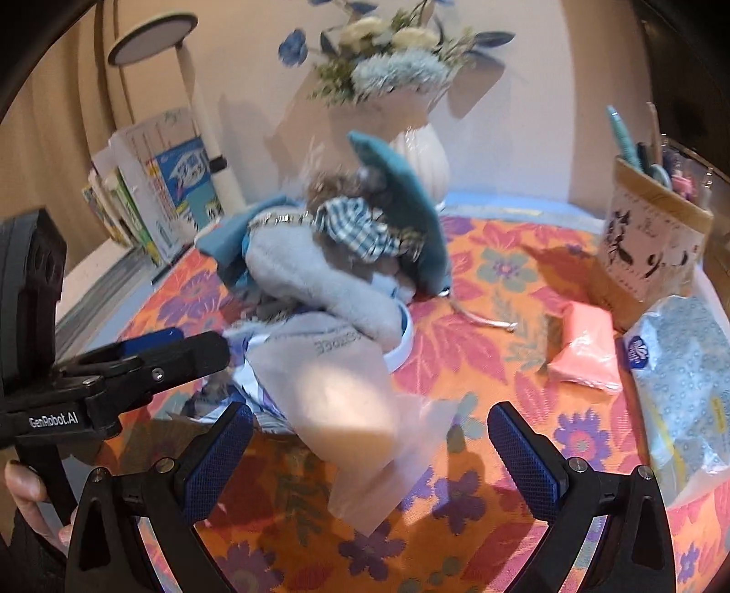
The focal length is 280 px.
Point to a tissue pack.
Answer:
[684, 379]

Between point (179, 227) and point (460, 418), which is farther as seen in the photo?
point (179, 227)

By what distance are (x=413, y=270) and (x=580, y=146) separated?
374 millimetres

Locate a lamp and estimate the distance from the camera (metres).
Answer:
[202, 114], 0.337 metres

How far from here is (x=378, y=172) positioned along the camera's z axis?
0.16 m

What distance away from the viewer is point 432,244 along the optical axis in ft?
0.56

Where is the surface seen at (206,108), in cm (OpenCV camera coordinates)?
(-29.7, -39.5, 33.7)

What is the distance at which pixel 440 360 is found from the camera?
0.18 metres

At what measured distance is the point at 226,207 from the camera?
47.6 centimetres

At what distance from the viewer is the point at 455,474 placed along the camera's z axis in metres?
0.12

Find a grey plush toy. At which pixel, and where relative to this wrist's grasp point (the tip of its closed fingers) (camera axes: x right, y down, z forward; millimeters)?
(314, 283), offset (-30, -58, 18)

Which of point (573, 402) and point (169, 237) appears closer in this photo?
point (573, 402)

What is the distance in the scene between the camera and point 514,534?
92 millimetres

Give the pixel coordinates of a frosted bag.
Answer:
[351,401]

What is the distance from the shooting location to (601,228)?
26.6cm

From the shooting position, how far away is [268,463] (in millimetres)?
144

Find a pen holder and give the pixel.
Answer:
[657,246]

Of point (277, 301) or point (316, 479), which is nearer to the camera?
point (316, 479)

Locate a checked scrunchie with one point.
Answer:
[360,228]

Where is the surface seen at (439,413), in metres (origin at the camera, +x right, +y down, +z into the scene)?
(0.040, 0.052, 0.151)

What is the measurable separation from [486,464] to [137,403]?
0.16 m

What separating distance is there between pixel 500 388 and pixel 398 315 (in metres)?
0.08

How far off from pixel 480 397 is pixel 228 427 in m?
0.13
